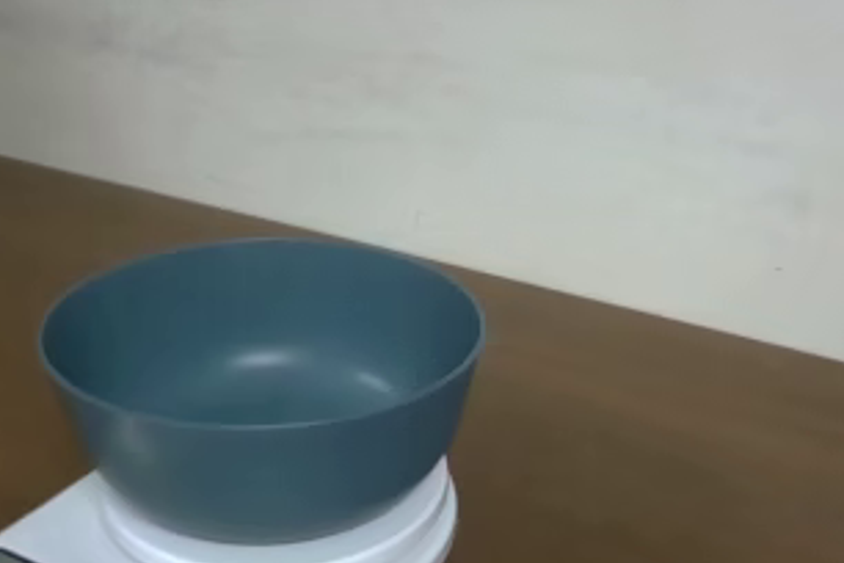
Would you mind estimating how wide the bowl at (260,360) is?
I'd put it at 13.3 cm.
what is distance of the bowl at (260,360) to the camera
Approximately 42.4 cm.
